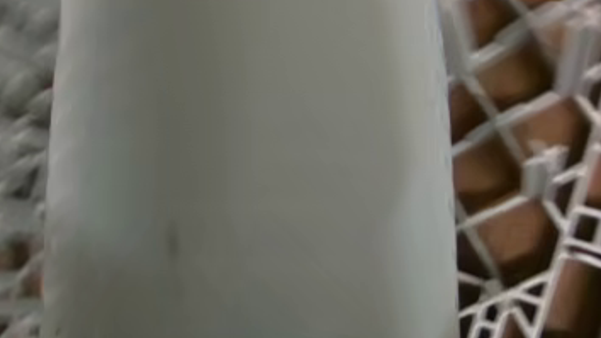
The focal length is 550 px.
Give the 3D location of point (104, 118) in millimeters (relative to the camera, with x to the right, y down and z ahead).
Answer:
(-27, -7, 74)

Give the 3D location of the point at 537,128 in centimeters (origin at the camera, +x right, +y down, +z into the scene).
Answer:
(11.3, -1.9, 27.6)

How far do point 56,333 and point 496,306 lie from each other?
238 mm

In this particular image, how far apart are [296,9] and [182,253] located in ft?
0.117

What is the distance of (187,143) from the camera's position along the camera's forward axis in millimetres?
70

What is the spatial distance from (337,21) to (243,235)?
0.105 feet

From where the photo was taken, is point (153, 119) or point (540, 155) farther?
point (540, 155)

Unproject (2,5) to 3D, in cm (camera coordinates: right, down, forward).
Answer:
(-22.8, -12.5, 40.9)

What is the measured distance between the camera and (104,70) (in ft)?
0.250

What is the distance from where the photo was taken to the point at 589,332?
0.256 meters

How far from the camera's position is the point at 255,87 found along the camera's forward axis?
0.071 metres

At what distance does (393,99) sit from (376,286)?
1.03 inches

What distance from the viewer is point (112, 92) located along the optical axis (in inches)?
2.93

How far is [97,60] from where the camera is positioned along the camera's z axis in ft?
0.254

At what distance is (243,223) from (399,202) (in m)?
0.023

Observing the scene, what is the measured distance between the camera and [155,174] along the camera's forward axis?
70 millimetres

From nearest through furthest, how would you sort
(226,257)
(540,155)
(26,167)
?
(226,257) < (540,155) < (26,167)

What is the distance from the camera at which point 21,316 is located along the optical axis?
0.381m

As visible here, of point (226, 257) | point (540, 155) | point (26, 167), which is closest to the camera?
point (226, 257)

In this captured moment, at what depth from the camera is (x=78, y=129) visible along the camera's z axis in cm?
7.7

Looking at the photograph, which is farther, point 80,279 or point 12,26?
point 12,26

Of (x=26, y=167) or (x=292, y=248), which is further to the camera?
(x=26, y=167)
